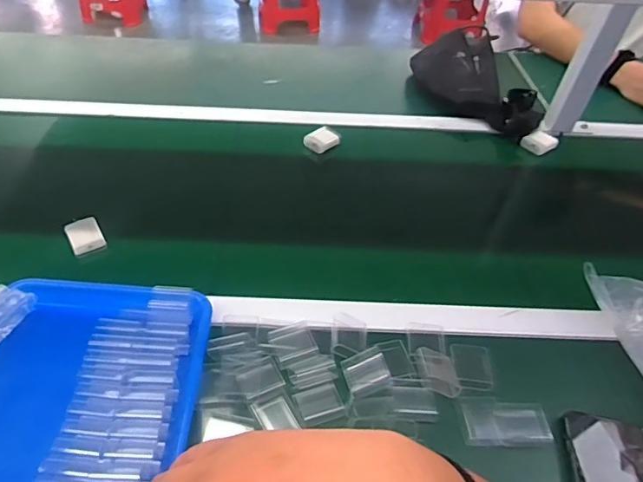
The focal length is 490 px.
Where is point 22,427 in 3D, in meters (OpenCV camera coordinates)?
(-0.312, 0.195, 0.487)

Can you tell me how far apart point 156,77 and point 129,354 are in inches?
32.72

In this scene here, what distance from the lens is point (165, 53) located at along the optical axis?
3.641 feet

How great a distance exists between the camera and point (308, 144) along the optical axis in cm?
83.7

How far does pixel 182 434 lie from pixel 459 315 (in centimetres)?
34.9

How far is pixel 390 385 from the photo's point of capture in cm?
52.0

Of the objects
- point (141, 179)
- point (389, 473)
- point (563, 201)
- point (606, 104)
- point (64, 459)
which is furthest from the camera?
point (563, 201)

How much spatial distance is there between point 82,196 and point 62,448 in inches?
16.35

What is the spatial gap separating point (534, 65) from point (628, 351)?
2.638 feet

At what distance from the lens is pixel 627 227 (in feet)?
5.53

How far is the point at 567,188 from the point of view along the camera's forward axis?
1.74 metres

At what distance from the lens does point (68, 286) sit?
539 millimetres

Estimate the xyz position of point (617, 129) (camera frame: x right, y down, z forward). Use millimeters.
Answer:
(557, -211, 979)

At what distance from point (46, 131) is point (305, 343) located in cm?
60.1

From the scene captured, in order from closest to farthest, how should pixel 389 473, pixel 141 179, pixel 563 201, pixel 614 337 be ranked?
pixel 389 473 < pixel 614 337 < pixel 141 179 < pixel 563 201

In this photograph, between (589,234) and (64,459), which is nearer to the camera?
(64,459)

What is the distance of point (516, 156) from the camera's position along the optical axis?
91.9 centimetres

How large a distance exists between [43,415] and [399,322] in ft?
1.34

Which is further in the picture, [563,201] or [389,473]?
[563,201]

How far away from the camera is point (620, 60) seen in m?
1.08

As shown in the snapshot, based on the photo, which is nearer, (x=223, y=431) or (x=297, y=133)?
(x=223, y=431)

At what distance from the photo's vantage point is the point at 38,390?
1.662 ft

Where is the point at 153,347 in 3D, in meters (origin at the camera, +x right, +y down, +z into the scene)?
(-0.177, 0.112, 0.502)
